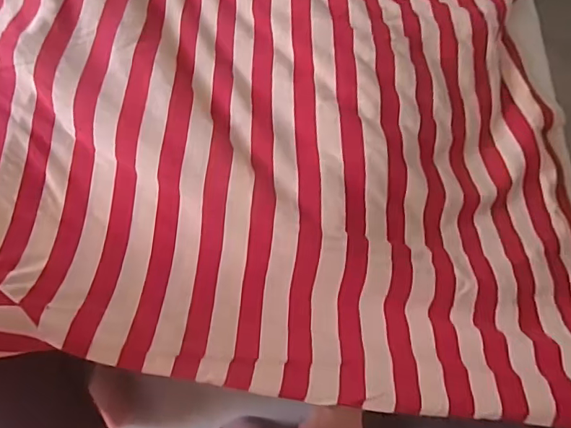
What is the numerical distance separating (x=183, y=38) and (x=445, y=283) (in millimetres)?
343

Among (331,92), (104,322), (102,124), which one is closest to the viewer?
(104,322)

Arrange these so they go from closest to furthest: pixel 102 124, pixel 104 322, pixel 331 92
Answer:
1. pixel 104 322
2. pixel 102 124
3. pixel 331 92

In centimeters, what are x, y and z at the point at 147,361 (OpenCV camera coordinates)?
(-11.0, 11.3, 37.4)

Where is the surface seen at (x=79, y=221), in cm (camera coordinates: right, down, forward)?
(-19.0, 0.8, 40.9)

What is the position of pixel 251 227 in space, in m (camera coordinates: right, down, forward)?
(-0.033, 0.011, 0.425)

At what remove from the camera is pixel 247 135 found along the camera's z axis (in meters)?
0.440

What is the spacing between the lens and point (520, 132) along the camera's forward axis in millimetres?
512

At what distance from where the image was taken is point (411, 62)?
19.12 inches

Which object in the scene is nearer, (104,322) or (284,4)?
(104,322)

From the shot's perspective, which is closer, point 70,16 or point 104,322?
point 104,322

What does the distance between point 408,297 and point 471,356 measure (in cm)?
6.2

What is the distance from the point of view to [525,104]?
1.716 feet

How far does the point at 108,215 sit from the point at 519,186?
39.3 centimetres

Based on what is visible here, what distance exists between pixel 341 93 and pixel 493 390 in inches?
10.71

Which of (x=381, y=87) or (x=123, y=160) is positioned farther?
(x=381, y=87)

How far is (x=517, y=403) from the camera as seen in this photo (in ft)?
1.367

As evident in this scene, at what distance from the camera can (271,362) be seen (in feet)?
1.330

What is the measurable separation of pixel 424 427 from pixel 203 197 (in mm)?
322

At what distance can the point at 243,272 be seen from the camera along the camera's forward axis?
0.438 m

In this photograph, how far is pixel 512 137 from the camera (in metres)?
0.512

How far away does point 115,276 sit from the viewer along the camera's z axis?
40.4cm

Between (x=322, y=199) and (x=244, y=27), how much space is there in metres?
0.207
